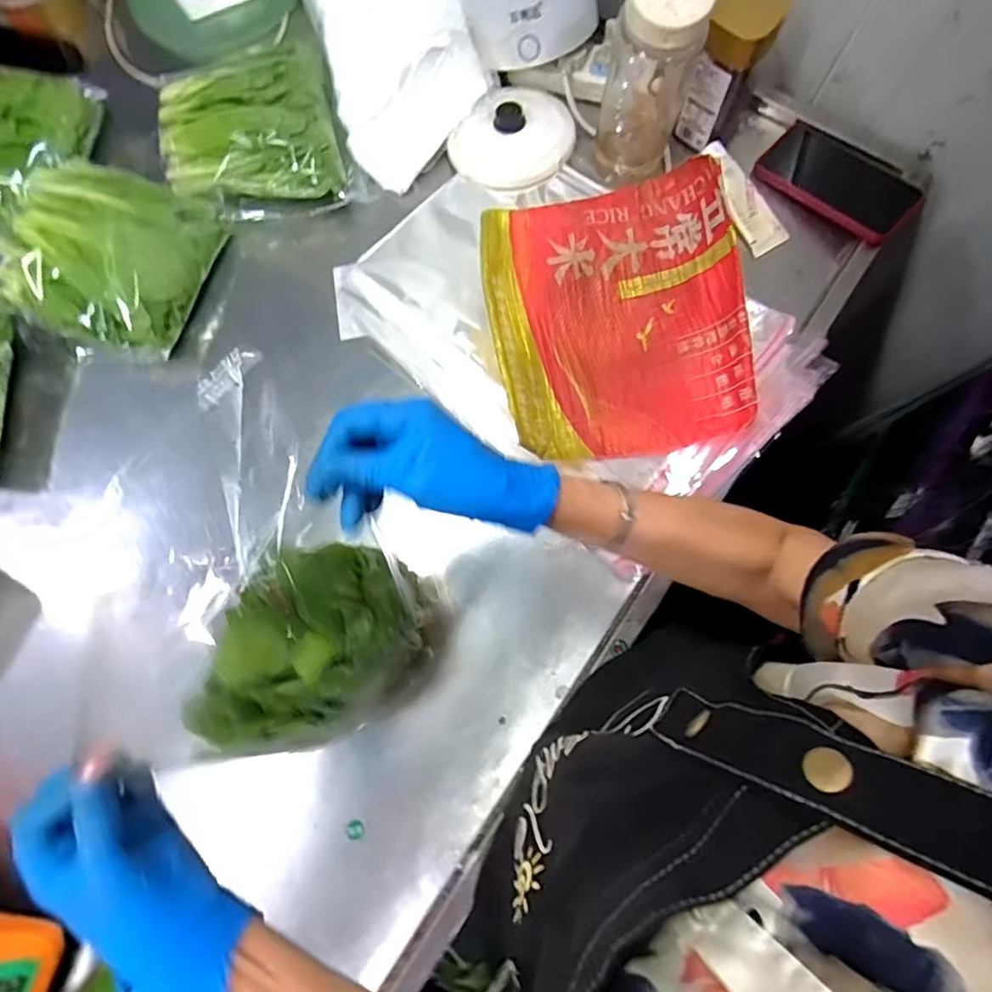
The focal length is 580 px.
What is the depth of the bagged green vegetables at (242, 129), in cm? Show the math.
Endpoints: (160, 156), (335, 118)
True span ~ 20.1 cm
Span in the image = sqrt((335 - 160)**2 + (156 - 118)**2) = 179 px
Distance from the camera = focal length * true span / span in the image = 580 * 20.1 / 179 = 65.1 cm
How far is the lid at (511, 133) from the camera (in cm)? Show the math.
Endpoints: (447, 140), (576, 140)
True span ~ 14.6 cm
Span in the image = 576 - 447 = 129 px
Distance from the camera = focal length * true span / span in the image = 580 * 14.6 / 129 = 65.6 cm
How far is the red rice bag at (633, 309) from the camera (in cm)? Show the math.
Endpoints: (596, 196), (663, 455)
True span ~ 26.9 cm
Span in the image = sqrt((663 - 596)**2 + (455 - 196)**2) = 268 px
Distance from the camera = focal length * true span / span in the image = 580 * 26.9 / 268 = 58.2 cm
